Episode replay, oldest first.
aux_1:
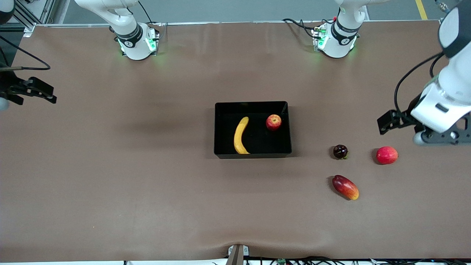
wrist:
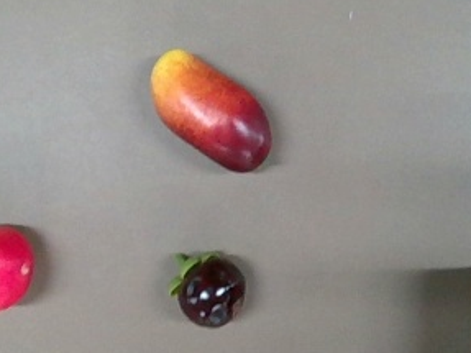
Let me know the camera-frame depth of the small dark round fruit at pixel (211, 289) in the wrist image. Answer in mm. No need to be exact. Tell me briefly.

About 534 mm.

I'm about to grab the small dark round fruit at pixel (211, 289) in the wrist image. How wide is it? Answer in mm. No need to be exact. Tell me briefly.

Best guess: 60 mm.

